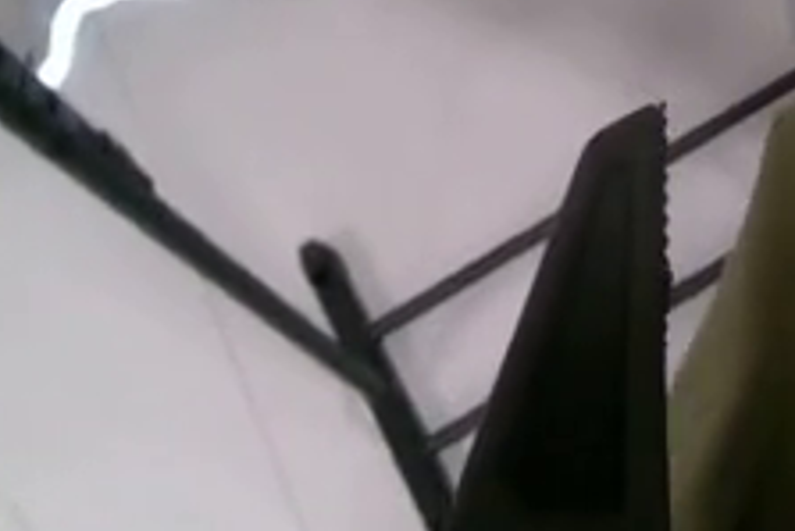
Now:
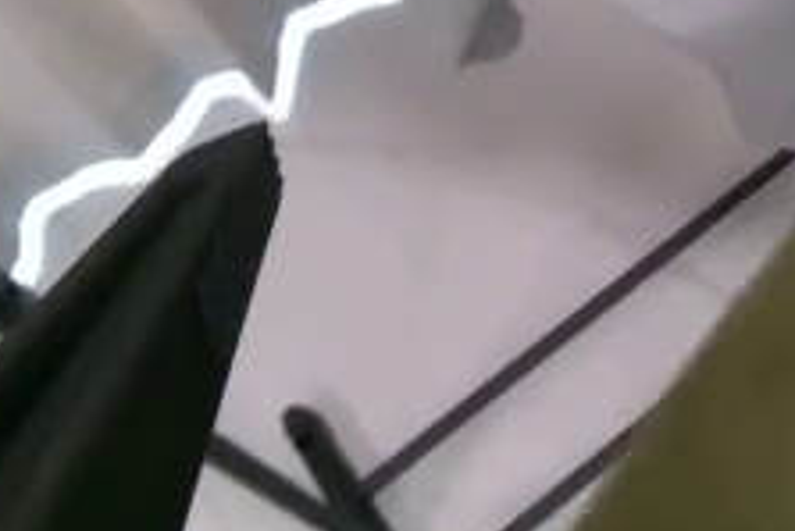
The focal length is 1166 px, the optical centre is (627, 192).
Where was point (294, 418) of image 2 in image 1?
[311, 253]
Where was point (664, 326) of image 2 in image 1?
[693, 207]
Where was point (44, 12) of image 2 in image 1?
out of view
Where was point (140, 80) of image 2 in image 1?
out of view
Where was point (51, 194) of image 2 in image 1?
out of view
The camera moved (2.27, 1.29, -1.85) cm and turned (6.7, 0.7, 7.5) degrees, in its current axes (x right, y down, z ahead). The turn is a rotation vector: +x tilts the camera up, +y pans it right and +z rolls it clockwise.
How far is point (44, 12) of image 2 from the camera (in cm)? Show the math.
Match in image 1: out of view, so can't triangulate
Depth by eye ≈ 134.9 cm
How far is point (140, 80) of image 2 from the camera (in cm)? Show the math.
Match in image 1: out of view, so can't triangulate
Depth by eye ≈ 149.2 cm
